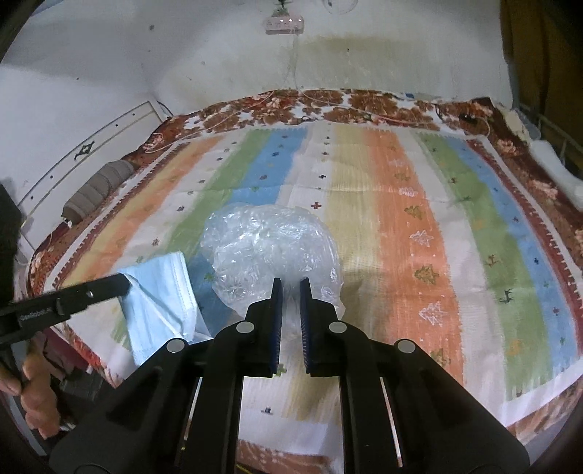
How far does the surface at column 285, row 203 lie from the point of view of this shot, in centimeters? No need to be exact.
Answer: The surface at column 285, row 203 sits about 45 cm away.
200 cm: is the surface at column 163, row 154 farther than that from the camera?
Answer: no
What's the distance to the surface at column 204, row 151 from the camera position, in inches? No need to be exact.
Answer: I'd estimate 30 in.
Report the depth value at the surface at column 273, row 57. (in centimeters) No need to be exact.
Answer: That's 86 cm.
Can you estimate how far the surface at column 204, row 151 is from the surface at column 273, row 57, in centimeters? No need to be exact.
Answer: My estimate is 62 cm.
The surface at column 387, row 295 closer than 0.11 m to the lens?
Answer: no
